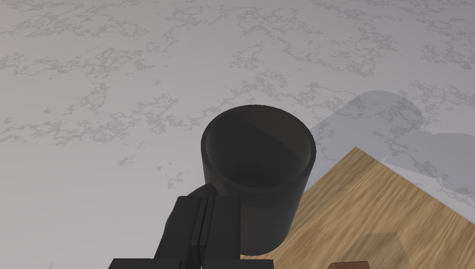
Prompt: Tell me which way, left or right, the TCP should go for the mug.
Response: Right

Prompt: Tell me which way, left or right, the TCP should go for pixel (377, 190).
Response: Right

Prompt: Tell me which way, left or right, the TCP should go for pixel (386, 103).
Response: Right

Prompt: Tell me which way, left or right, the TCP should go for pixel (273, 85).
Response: Right

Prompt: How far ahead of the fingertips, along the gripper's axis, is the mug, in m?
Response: 0.10m

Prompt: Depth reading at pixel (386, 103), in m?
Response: 0.33m

